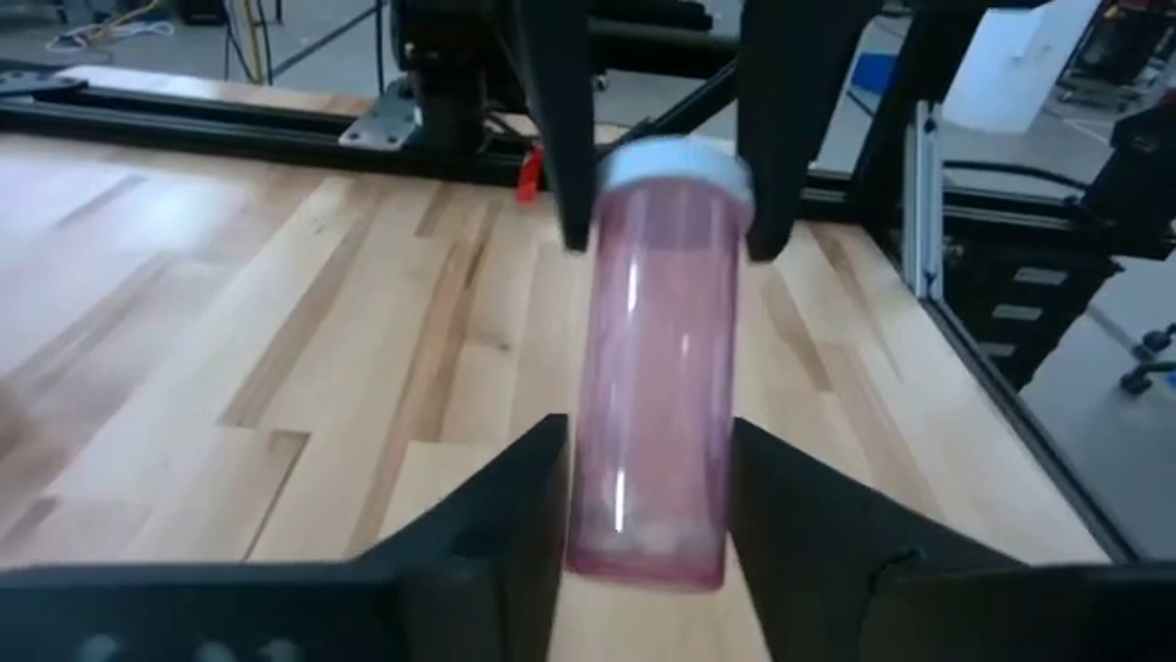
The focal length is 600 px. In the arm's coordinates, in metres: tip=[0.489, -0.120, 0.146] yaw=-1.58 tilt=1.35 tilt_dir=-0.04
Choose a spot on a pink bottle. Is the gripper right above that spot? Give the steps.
Pink bottle: pixel (655, 359)
Spot straight below the gripper: (648, 440)
Error right in the picture ~ -0.005 m
Error up in the picture ~ -0.015 m (measured parallel to the ground, though from here the point appears above the landing spot)
Picture right, in the arm's axes = (cos(yaw), sin(yaw)) = (cos(-1.58), sin(-1.58)) = (-0.009, -1.000)
Picture up, in the arm's axes = (-sin(yaw), cos(yaw)) = (1.000, -0.009)
Move = error right * picture right + error up * picture up = -0.005 * (-0.009, -1.000) + (-0.015) * (1.000, -0.009) = (-0.015, 0.005) m
Target = tip + move = (0.489, -0.120) + (-0.015, 0.005) = (0.474, -0.115) m
Length of the move = sqrt((-0.015)**2 + 0.005**2) = 0.016 m
Lined up (within 0.02 m)? 0.016 < 0.02, so yes
